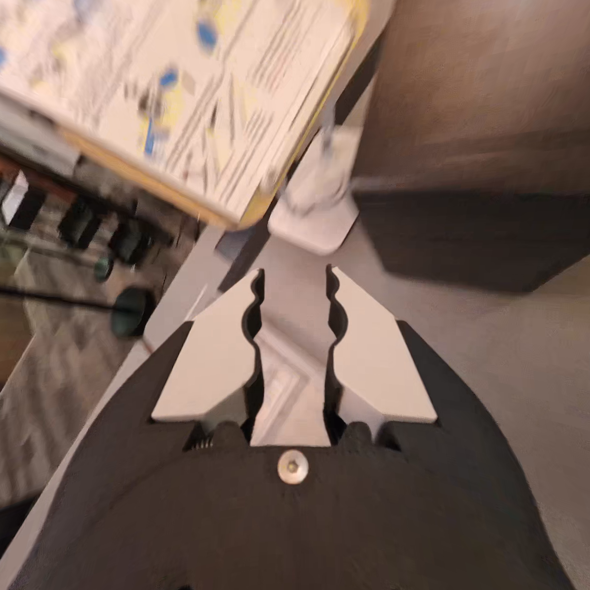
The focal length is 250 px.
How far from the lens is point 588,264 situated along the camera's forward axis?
271 mm

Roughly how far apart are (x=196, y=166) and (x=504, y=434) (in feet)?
1.466

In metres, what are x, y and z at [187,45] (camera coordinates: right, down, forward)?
(-0.111, -0.259, 0.257)

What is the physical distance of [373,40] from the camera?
0.486 metres

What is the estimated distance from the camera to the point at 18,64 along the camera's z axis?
23.4cm

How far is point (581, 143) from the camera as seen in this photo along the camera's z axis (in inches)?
4.99

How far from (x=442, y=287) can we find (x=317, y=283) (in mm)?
182

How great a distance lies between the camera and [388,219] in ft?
0.679

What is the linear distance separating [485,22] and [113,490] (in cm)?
29.6

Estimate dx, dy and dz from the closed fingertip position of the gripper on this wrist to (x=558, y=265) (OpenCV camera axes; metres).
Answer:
(0.213, -0.009, 0.048)

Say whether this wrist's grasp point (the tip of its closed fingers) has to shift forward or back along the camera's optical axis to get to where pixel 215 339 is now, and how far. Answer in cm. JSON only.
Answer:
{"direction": "back", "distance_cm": 6.7}

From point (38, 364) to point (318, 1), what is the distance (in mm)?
3197

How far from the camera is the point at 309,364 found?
0.388 meters

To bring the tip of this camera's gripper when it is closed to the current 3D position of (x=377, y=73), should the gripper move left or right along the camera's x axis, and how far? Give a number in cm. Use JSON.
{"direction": "right", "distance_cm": 6.5}

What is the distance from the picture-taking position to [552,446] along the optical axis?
0.251 metres

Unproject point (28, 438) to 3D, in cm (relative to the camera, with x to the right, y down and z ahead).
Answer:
(-219.9, 117.9, 203.9)

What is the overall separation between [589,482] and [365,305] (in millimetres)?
333

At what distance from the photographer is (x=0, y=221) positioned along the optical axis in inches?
51.63

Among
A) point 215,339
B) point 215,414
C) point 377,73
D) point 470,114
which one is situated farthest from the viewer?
point 377,73

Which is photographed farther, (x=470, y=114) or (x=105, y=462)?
(x=470, y=114)

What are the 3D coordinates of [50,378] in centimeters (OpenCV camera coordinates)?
(-205.7, 70.0, 208.5)

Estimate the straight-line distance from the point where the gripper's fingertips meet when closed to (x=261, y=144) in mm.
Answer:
207

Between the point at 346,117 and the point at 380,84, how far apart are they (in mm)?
331

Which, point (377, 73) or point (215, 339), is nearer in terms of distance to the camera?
point (215, 339)

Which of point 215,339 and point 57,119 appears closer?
point 215,339

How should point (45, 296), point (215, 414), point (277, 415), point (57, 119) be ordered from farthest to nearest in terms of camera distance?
point (45, 296) > point (277, 415) > point (57, 119) > point (215, 414)

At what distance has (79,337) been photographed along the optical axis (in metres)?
2.027
